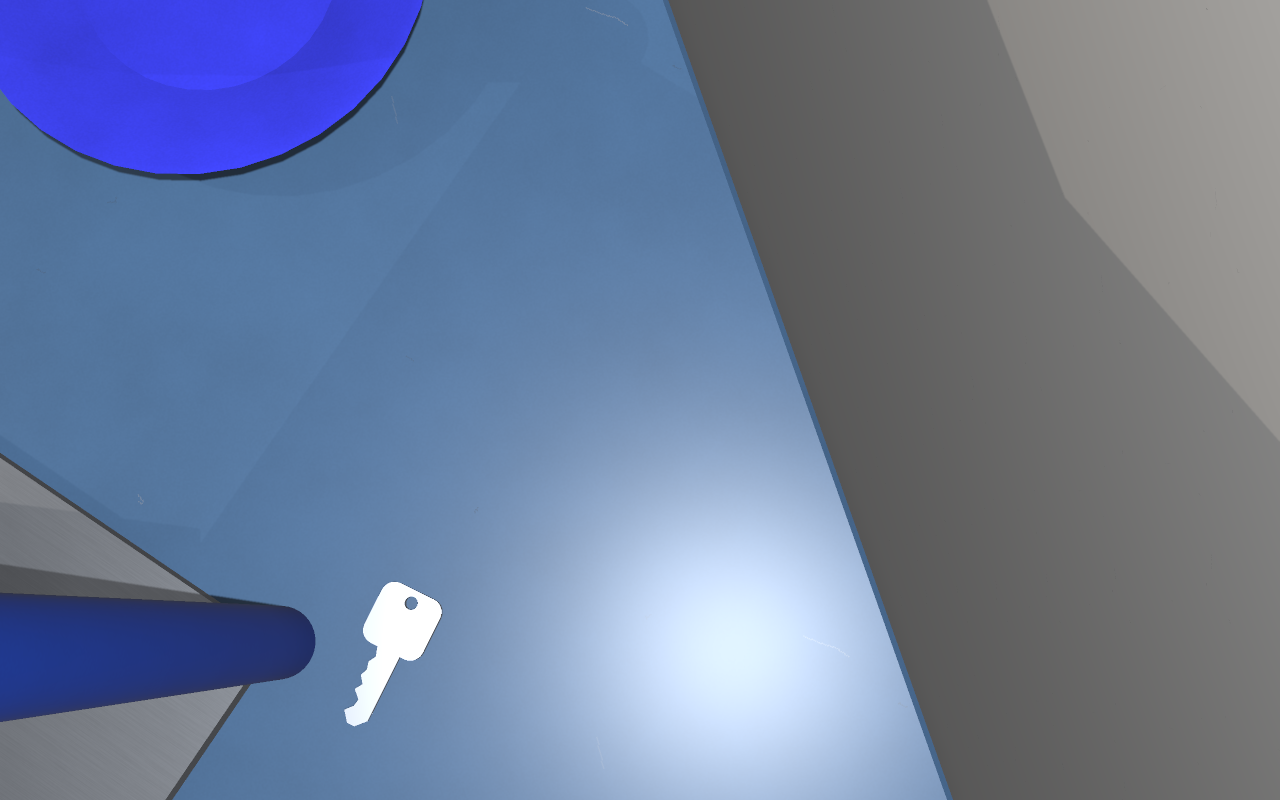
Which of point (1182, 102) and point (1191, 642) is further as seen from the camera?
point (1191, 642)

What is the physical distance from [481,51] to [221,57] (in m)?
0.083

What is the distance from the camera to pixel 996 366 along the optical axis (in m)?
0.713

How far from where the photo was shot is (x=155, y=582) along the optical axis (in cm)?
42.4

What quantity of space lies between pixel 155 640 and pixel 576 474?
0.548ft

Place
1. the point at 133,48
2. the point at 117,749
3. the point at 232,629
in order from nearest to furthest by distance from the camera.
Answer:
the point at 232,629, the point at 117,749, the point at 133,48

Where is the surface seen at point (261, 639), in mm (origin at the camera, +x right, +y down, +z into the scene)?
(-98, 62, 370)

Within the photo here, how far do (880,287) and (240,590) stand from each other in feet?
1.839

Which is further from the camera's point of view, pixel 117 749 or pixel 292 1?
pixel 292 1

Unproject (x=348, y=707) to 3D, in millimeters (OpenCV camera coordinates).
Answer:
(-87, 92, 425)

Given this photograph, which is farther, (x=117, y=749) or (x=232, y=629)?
(x=117, y=749)

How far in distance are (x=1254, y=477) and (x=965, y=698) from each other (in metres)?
0.625

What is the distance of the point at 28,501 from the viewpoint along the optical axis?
42.8cm

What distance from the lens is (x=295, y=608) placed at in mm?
430

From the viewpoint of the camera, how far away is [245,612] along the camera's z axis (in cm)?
36.9

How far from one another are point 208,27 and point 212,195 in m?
0.055

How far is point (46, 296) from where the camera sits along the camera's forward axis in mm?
446

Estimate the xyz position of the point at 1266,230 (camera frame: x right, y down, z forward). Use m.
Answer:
(0.181, -0.049, 0.411)

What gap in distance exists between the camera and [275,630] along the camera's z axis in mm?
386

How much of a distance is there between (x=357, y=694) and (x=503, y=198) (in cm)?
15.9

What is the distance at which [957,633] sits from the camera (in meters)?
1.014

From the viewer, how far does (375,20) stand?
0.444 m

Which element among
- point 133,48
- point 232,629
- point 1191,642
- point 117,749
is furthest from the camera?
point 1191,642
